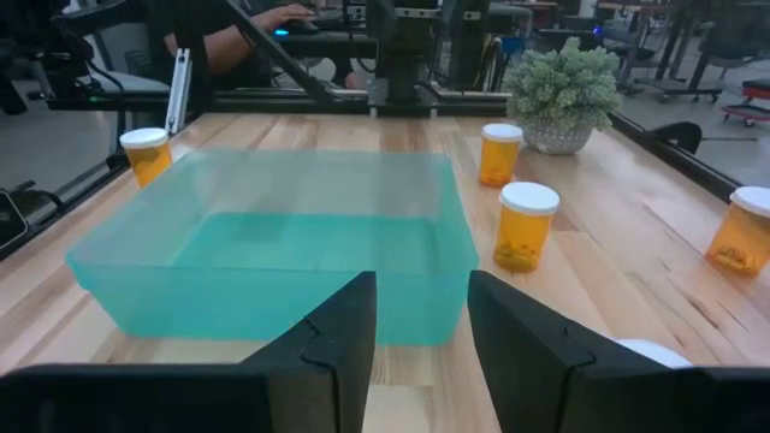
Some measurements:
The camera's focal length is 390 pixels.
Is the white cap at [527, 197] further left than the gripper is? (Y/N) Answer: N
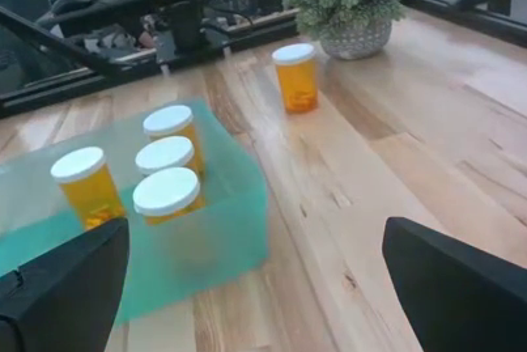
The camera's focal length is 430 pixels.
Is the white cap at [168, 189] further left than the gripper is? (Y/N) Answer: Y
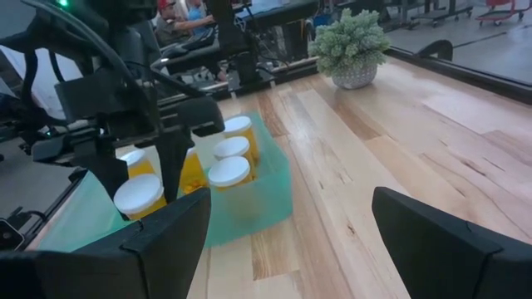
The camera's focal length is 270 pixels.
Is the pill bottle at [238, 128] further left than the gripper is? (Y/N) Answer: Y
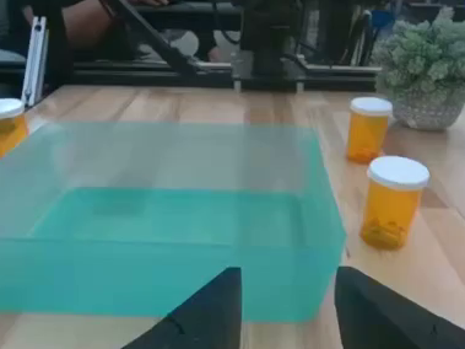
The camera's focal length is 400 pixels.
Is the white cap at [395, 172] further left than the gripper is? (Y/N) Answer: N
